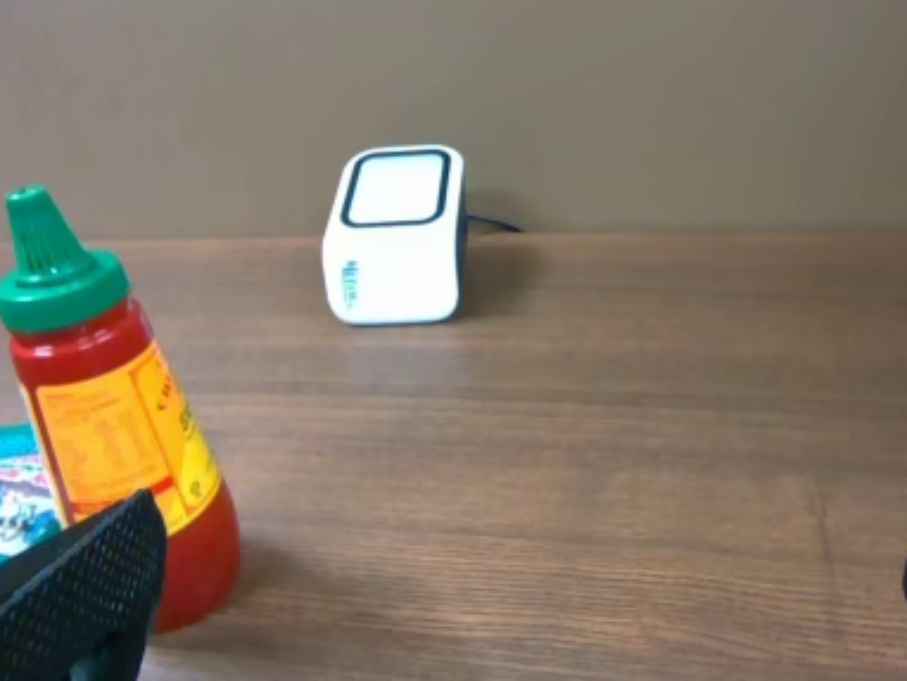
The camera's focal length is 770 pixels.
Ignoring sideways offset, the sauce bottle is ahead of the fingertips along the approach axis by fifteen centimetres.
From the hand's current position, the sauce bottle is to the left.
